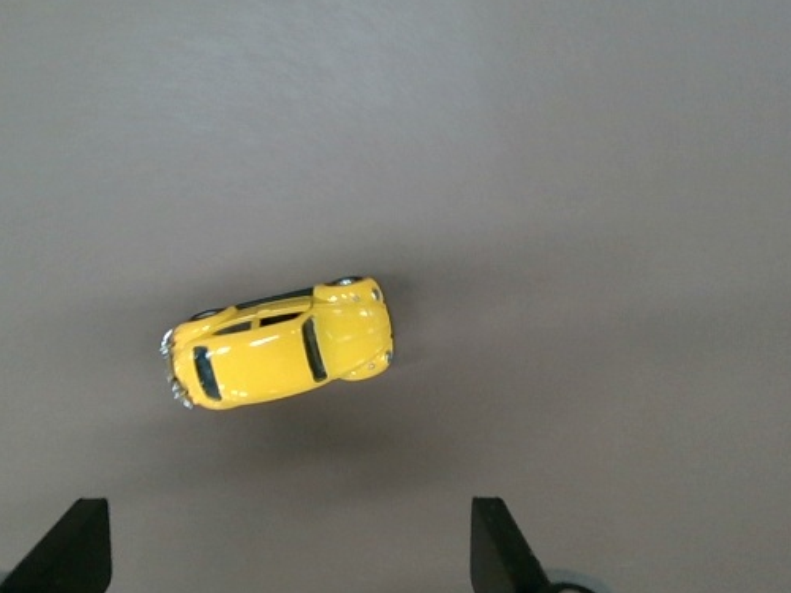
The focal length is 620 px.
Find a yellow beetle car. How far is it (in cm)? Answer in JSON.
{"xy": [282, 350], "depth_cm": 27.4}
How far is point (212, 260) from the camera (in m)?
0.30
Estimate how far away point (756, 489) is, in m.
0.33
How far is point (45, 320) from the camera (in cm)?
30.2
